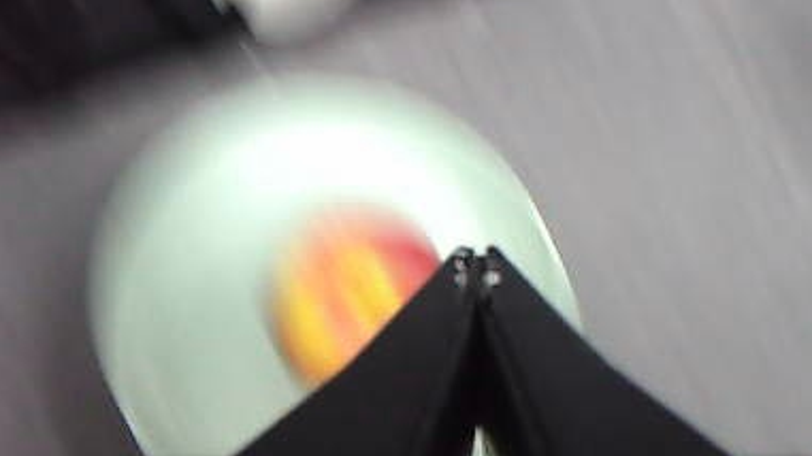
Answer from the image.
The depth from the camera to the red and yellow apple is 0.373 m.
